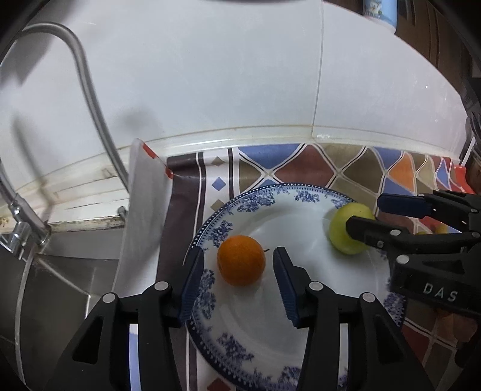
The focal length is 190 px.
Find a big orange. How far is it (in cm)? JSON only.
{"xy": [241, 258], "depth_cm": 12.3}
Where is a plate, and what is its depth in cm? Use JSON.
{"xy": [241, 329], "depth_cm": 11.6}
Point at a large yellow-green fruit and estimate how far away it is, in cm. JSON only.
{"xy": [341, 241], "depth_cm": 14.4}
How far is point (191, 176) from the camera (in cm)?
22.7
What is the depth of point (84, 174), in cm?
21.7
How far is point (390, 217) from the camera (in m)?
0.184
